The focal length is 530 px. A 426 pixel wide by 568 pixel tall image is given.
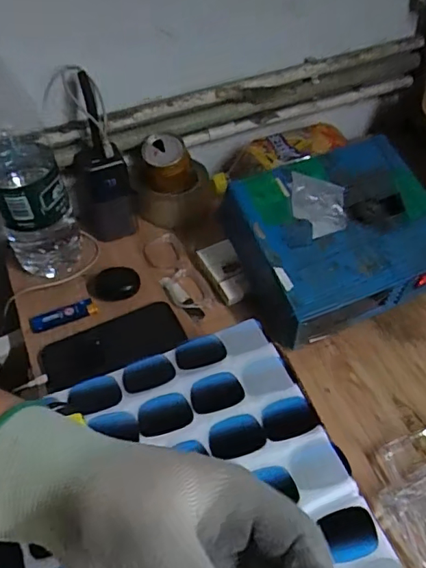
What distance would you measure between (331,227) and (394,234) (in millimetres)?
73

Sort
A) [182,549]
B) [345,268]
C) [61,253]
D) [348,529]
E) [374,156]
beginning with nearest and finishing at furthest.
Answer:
[182,549], [348,529], [345,268], [374,156], [61,253]

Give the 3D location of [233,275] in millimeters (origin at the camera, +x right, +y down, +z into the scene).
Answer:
(27, -12, 709)

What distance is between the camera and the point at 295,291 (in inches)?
23.12

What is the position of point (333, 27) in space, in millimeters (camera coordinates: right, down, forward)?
(201, -428, 887)

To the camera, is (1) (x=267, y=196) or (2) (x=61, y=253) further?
(2) (x=61, y=253)

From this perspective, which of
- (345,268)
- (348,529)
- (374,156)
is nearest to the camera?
(348,529)

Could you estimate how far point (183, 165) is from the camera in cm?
73.3

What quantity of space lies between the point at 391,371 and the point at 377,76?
1.627ft

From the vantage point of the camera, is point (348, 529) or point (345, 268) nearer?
point (348, 529)

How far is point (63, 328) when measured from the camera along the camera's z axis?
69.1 cm

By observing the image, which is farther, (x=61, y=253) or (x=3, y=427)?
(x=61, y=253)

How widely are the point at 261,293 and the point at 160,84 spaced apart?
420 millimetres

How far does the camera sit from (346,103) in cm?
87.7

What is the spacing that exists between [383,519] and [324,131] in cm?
53.4

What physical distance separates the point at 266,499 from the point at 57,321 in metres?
0.514

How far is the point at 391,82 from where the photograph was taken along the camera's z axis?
0.874 meters

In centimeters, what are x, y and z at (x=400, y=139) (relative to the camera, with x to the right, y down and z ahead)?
(32.0, -24.6, 90.2)

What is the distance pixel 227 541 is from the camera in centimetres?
23.0

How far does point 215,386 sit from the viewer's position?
500mm

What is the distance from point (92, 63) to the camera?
2.628ft

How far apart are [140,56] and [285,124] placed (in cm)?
24.7

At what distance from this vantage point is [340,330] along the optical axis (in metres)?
0.659
